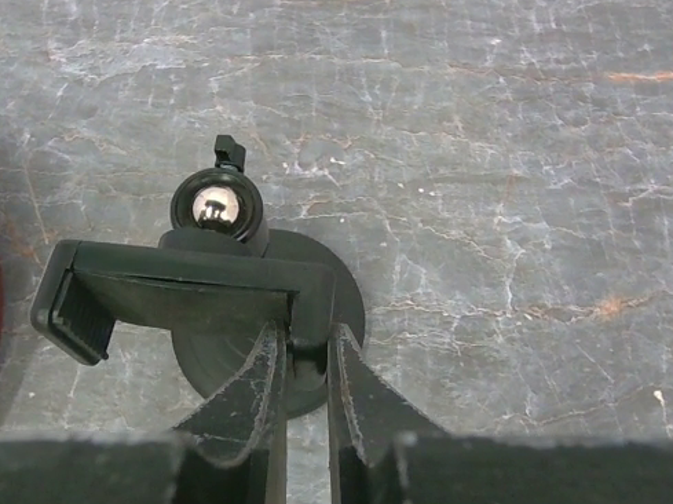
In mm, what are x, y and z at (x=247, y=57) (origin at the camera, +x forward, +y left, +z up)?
(379, 63, 137)

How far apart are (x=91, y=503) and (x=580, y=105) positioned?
40.8 centimetres

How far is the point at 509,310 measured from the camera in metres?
0.33

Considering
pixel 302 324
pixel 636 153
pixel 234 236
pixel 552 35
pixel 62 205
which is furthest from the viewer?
pixel 552 35

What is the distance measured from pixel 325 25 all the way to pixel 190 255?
30.6 centimetres

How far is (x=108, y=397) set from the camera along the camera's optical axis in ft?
0.99

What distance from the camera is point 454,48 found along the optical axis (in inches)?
15.26

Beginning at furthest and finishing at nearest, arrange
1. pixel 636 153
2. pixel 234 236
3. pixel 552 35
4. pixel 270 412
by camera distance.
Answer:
pixel 552 35, pixel 636 153, pixel 234 236, pixel 270 412

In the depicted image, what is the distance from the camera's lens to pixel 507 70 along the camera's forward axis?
0.38 m

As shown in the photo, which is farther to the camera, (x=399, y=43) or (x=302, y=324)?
(x=399, y=43)

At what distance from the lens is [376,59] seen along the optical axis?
0.38 meters

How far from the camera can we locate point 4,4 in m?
0.39

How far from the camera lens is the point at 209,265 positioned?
132mm

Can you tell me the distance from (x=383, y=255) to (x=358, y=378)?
0.774 feet

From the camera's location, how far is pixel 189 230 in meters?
0.14

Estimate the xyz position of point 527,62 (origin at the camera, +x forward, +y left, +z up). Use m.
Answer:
(0.387, -0.135, 0.134)

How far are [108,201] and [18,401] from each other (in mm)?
130

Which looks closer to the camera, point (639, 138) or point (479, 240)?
point (479, 240)

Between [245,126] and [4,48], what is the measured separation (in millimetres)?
185

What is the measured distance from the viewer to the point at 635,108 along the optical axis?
0.38 metres

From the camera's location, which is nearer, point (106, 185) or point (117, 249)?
point (117, 249)

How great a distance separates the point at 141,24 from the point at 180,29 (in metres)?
0.03

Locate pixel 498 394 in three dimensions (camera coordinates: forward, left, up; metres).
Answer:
(0.313, -0.094, -0.083)
